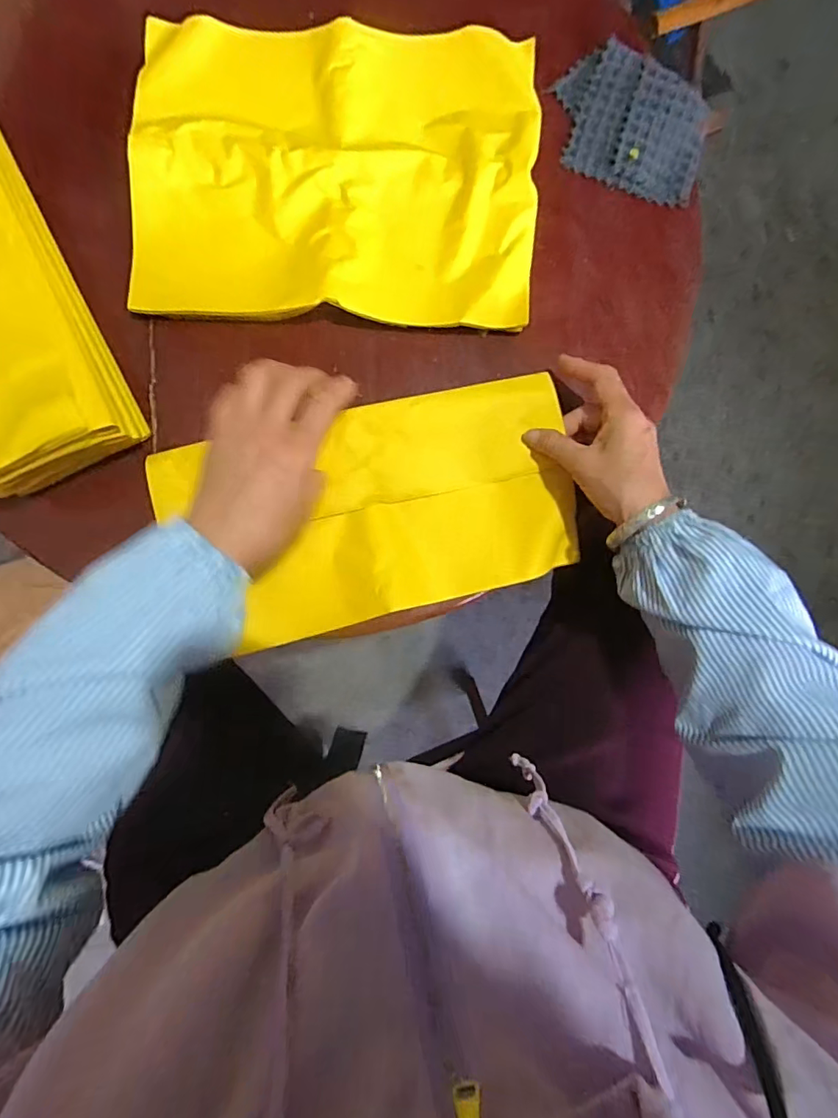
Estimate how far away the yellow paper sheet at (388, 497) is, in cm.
42.9
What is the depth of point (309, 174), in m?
0.425
